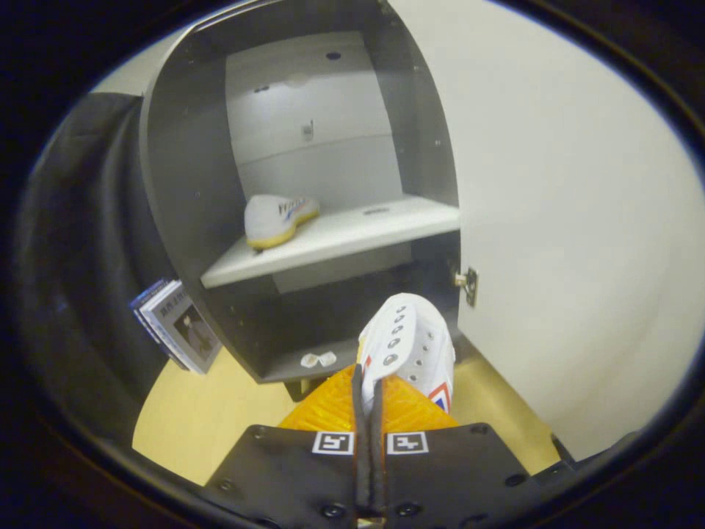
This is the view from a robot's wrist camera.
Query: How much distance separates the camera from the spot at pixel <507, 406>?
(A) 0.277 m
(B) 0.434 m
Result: (A)
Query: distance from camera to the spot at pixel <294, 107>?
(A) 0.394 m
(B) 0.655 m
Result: (A)
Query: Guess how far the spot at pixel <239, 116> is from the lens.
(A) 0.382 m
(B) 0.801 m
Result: (A)
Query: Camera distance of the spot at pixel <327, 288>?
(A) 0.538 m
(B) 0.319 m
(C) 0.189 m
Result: (A)
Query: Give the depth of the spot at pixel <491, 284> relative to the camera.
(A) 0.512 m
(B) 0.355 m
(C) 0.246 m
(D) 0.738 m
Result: (C)
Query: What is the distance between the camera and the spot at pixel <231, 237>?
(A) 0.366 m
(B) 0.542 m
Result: (A)
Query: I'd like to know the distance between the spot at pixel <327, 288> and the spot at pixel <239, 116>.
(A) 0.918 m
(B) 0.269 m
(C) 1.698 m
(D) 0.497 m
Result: (D)
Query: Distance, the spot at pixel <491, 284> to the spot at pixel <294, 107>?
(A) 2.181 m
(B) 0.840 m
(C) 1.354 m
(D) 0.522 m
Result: (D)
